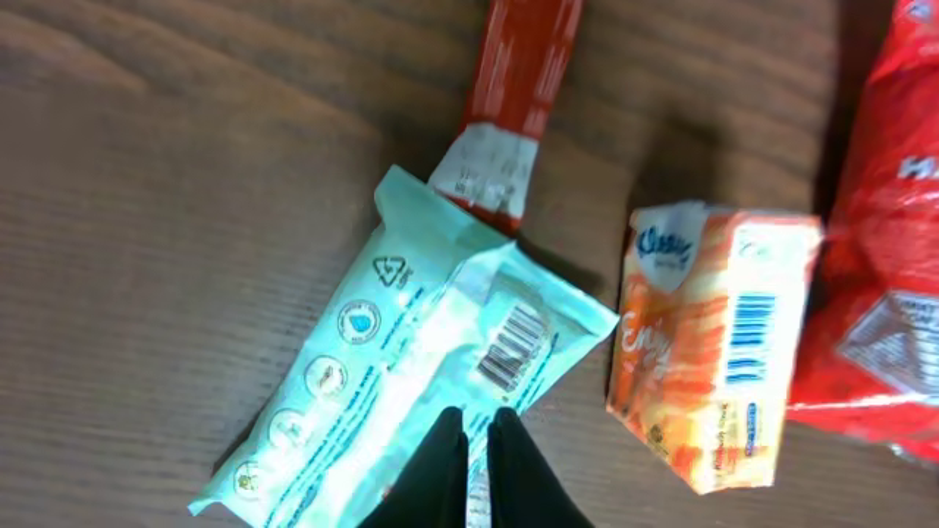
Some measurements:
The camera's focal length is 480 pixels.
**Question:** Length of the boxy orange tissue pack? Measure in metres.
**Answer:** About 0.074 m.

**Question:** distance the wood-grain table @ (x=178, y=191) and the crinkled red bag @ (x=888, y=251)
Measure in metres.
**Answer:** About 0.218 m.

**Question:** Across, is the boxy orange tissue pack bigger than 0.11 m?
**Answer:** No.

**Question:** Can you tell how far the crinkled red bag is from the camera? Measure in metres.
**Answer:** About 0.139 m.

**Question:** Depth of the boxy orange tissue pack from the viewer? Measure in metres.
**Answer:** About 0.121 m.

